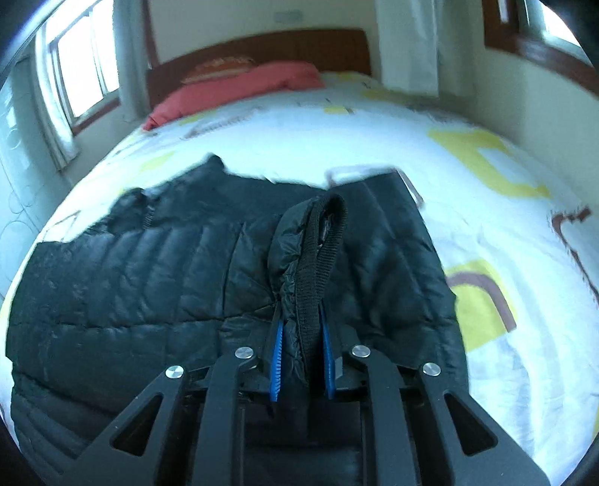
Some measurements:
The spot at x=264, y=241 has a depth from the camera of 17.3 centimetres.
The jacket seen at x=130, y=285 has a depth from the camera of 15.5 centimetres.
The spot at x=351, y=363 has a depth from the camera of 7.2 centimetres.
The spot at x=481, y=212 has a depth from the camera of 20.9 centimetres.
The spot at x=200, y=209 has a depth from the camera of 23.3 centimetres.
